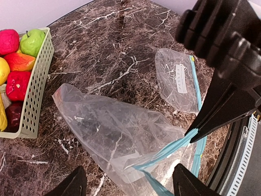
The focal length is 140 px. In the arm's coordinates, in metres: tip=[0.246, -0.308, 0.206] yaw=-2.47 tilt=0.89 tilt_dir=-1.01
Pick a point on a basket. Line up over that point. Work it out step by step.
Basket: pixel (40, 73)
Spot straight below the gripper: (118, 167)
Gap right in the picture ~ -0.193 m
Gap up in the picture ~ 0.191 m
Picture right, in the arm's axes = (cos(yaw), sin(yaw)) = (cos(-2.47), sin(-2.47)) = (-0.783, -0.622)
Picture up, in the arm's axes = (-sin(yaw), cos(yaw)) = (0.622, -0.783)
Move = gap right * picture right + gap up * picture up = -0.193 * (-0.783, -0.622) + 0.191 * (0.622, -0.783) = (0.270, -0.030) m
New position = tip + move = (0.246, -0.308) + (0.270, -0.030) = (0.516, -0.338) m
Length of the move = sqrt(0.270**2 + (-0.030)**2) = 0.272 m
Lined up before the move (within 0.02 m)? 0.272 >= 0.02, so no
